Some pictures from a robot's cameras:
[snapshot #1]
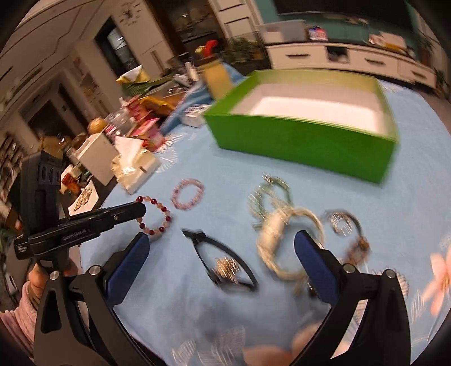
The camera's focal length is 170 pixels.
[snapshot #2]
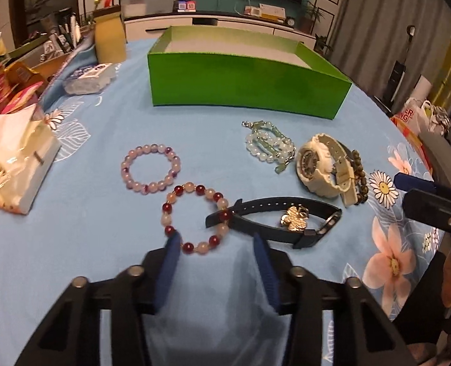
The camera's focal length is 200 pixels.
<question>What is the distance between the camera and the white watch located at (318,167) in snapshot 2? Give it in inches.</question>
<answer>6.2 inches</answer>
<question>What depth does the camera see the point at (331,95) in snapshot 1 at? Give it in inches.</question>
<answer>10.5 inches</answer>
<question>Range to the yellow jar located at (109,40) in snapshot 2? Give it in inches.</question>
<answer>10.3 inches</answer>
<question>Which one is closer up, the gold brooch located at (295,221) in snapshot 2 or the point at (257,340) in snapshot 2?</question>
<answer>The point at (257,340) in snapshot 2</answer>
